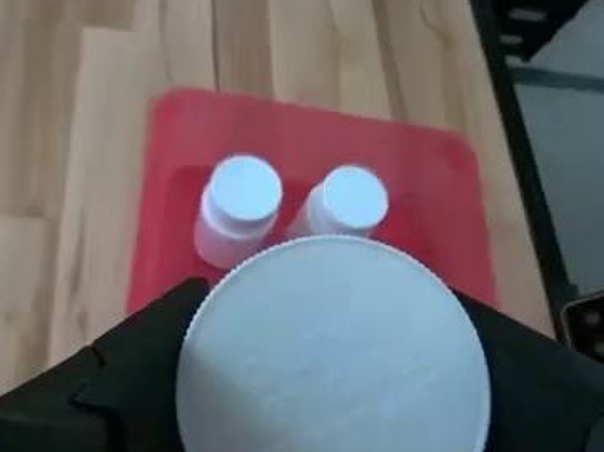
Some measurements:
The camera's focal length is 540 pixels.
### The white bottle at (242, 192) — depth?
roughly 26.9 centimeters

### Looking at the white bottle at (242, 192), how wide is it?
roughly 3.8 centimeters

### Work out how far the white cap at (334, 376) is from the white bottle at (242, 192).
roughly 19.5 centimeters

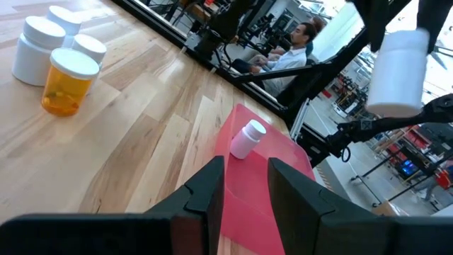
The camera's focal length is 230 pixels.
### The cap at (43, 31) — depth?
roughly 24.6 centimeters

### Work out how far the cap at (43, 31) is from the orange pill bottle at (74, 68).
roughly 5.5 centimeters

